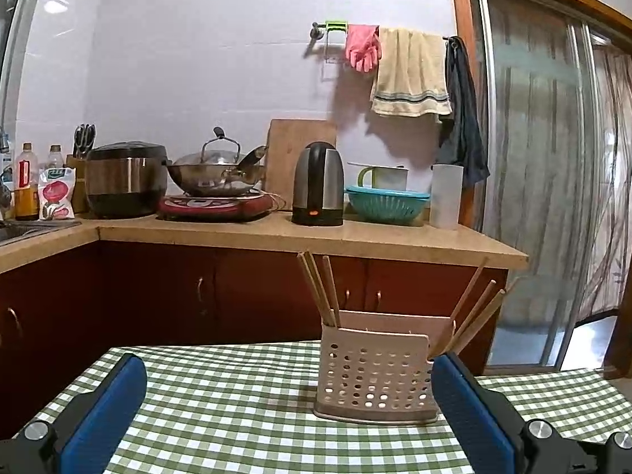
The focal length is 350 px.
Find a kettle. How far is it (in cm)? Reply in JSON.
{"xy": [319, 165], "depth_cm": 87.3}
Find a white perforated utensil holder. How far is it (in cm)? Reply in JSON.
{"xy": [373, 368], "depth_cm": 41.5}
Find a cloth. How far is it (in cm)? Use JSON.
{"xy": [410, 86], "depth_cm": 107.9}
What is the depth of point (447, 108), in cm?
105.5
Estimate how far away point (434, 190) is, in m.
1.066
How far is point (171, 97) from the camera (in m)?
1.290
